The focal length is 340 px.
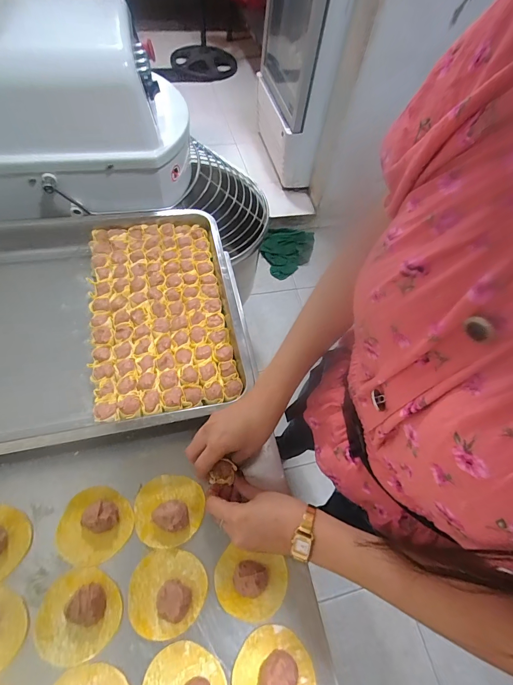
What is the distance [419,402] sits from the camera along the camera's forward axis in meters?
0.215

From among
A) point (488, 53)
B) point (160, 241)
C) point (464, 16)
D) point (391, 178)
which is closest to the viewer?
point (488, 53)

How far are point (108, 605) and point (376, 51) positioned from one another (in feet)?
5.504

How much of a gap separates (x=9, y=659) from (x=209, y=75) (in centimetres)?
292.9

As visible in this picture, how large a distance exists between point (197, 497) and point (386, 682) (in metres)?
1.011

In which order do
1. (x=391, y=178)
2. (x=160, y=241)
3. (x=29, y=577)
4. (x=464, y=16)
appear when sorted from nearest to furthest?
(x=391, y=178) < (x=29, y=577) < (x=160, y=241) < (x=464, y=16)

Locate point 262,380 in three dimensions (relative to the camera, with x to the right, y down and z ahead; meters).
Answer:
(0.008, 0.045, 0.400)

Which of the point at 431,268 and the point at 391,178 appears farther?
the point at 391,178

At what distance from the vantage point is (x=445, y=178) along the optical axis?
20.6cm

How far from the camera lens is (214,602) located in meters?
0.370

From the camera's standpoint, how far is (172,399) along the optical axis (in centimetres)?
44.5

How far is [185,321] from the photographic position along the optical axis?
0.516m

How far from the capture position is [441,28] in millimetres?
1168

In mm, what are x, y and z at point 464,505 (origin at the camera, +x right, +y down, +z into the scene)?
(113, 89, 182)

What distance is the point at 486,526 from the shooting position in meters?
0.175

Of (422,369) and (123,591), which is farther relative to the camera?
(123,591)

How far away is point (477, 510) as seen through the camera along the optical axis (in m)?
0.176

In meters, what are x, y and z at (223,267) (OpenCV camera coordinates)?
(-0.054, -0.124, 0.554)

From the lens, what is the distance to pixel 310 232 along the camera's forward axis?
5.797ft

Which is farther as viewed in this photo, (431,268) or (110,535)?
(110,535)

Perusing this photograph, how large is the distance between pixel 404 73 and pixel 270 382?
4.826 ft

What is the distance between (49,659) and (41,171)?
2.274 ft

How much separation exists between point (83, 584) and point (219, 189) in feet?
2.590
